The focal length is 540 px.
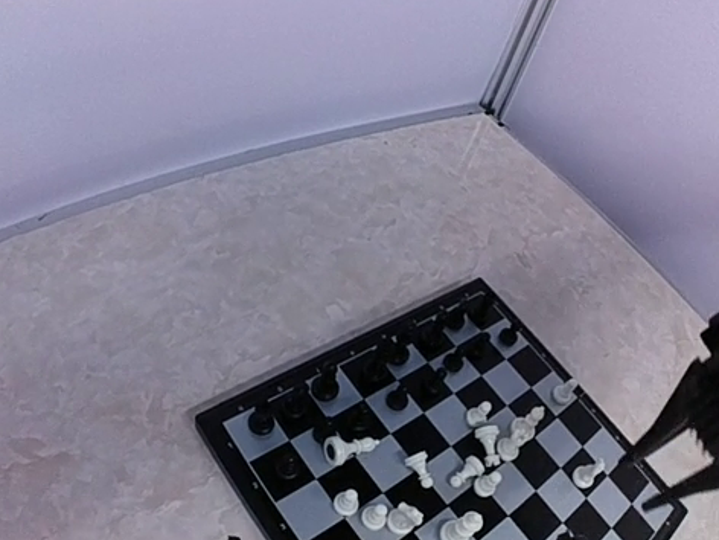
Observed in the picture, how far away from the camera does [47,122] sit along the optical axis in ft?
1.360

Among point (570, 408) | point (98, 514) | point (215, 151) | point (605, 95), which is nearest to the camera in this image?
point (98, 514)

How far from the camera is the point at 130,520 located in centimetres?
29.5

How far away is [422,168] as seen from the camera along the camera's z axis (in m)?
0.610

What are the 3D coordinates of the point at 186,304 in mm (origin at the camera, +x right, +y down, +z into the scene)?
(-138, 26, 415)

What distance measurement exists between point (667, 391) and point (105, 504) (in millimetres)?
501

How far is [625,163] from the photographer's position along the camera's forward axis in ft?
2.180

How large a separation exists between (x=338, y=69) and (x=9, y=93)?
1.156 ft

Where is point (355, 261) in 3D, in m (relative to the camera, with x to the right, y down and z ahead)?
(-0.003, -0.008, 0.487)

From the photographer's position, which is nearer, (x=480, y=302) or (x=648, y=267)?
(x=480, y=302)

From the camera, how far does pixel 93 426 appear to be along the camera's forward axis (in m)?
0.331

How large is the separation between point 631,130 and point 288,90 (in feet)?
1.456

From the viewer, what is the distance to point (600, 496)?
0.357 meters

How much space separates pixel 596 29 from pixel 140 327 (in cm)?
65.1

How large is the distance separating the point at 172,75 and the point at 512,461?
443mm

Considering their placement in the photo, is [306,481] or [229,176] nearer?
[306,481]

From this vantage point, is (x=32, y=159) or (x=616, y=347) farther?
(x=616, y=347)

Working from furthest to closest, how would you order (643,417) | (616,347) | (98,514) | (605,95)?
1. (605,95)
2. (616,347)
3. (643,417)
4. (98,514)

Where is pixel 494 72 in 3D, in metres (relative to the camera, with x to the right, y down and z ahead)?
(0.199, -0.300, 0.760)

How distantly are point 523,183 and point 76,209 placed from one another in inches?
19.95

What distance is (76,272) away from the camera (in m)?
0.410

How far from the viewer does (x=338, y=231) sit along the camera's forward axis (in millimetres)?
507

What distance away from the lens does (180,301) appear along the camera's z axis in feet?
1.367
